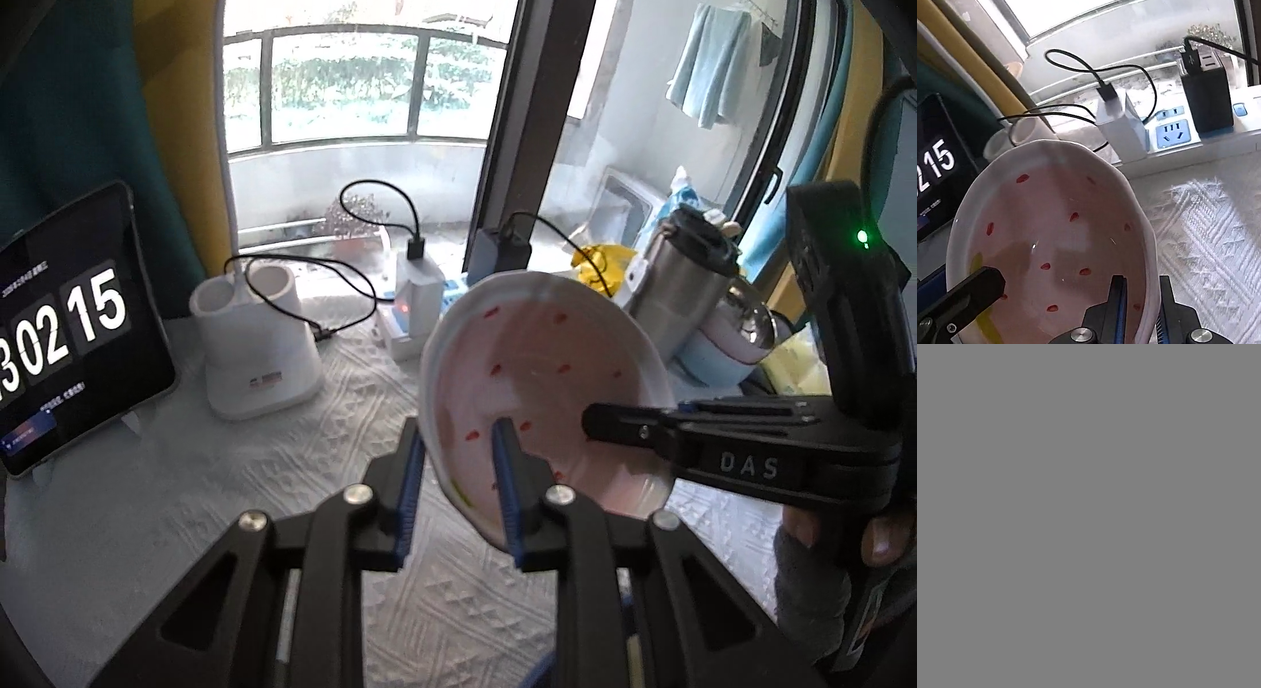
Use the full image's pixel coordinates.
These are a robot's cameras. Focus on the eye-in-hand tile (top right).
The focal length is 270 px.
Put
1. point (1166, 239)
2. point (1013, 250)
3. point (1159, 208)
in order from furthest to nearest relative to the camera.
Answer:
point (1159, 208), point (1166, 239), point (1013, 250)

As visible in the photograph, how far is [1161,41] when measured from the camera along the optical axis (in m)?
1.572

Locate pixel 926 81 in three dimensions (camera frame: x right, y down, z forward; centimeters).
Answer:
(-21.6, -12.3, 29.3)

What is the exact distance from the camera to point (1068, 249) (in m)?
0.152

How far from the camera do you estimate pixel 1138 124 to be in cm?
24.3

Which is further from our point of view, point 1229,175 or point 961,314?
point 1229,175

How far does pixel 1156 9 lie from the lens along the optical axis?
4.667 feet

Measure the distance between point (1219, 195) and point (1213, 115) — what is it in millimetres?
71

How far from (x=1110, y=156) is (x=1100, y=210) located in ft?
0.553

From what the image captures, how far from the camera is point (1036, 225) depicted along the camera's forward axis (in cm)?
15.5

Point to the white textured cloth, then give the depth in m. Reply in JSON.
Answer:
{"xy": [1252, 276], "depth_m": 0.162}

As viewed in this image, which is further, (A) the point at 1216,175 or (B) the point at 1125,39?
(B) the point at 1125,39

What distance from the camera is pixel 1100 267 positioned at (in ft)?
0.461

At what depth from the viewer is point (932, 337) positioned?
0.287 ft

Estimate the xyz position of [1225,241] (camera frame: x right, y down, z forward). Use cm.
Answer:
(10.8, 5.4, 19.0)

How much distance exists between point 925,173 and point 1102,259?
1.138 ft

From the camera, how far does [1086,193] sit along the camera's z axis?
13.7 cm

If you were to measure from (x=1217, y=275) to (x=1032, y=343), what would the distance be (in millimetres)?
142
